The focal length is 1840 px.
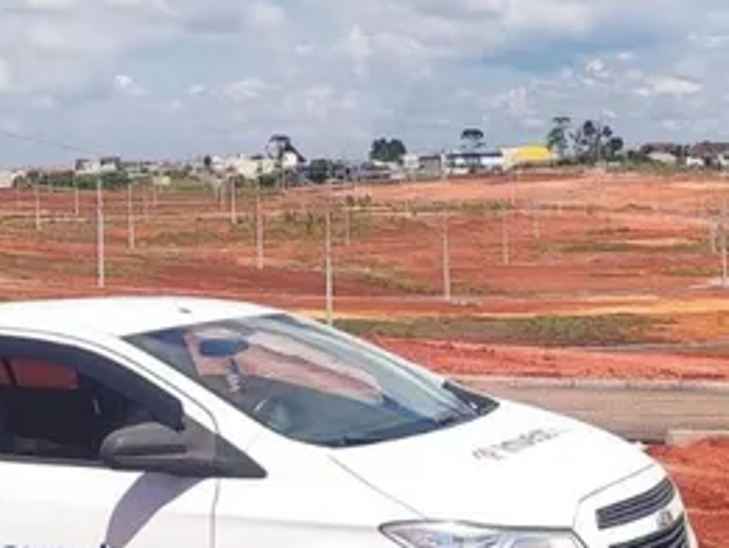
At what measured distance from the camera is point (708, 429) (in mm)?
17621

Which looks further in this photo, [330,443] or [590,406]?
[590,406]

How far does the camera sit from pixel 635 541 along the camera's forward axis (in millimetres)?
6234

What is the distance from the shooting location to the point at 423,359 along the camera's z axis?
26.6 metres

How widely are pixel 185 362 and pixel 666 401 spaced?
15.3 meters

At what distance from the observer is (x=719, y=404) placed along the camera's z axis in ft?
69.5

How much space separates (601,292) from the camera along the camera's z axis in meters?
66.7

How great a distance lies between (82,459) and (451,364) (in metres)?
19.4

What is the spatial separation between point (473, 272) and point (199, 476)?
233 ft

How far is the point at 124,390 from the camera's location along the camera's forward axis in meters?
6.70

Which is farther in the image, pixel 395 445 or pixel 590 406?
pixel 590 406

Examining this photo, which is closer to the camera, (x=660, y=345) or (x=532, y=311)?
(x=660, y=345)

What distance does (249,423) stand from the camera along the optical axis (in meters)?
6.46

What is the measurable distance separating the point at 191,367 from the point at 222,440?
45cm

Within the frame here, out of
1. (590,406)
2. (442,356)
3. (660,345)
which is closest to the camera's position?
(590,406)

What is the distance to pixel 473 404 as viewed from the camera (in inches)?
291

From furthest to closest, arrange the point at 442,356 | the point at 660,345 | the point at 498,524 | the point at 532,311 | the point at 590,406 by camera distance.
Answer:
the point at 532,311 → the point at 660,345 → the point at 442,356 → the point at 590,406 → the point at 498,524

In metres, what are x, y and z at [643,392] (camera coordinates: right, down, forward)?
(3.45, 1.48, 22.63)

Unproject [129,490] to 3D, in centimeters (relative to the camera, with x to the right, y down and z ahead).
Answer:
(-78, 73, 648)

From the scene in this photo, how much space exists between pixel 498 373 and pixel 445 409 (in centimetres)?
1757

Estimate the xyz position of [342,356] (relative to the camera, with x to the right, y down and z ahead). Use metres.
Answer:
(-0.08, 0.33, 7.52)

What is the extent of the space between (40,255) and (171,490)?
209 ft

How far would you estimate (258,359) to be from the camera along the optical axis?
7.15 meters
